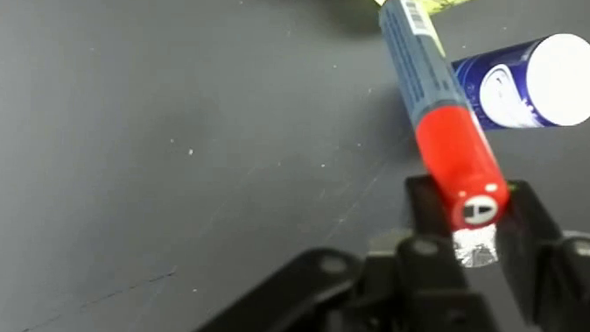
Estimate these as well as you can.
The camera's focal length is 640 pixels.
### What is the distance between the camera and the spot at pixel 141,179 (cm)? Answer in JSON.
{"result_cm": 39.2}

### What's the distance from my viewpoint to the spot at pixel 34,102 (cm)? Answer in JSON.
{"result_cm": 37.5}

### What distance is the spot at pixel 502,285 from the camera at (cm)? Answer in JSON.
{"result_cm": 46.5}

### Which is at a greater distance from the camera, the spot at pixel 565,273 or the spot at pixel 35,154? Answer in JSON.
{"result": "spot at pixel 35,154"}

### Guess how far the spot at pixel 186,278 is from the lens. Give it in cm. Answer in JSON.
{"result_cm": 40.1}

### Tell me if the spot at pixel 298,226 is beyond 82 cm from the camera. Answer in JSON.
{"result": false}

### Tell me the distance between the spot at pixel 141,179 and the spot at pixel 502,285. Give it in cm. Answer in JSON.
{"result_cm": 26.6}

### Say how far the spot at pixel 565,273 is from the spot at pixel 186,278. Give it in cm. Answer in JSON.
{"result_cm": 31.0}

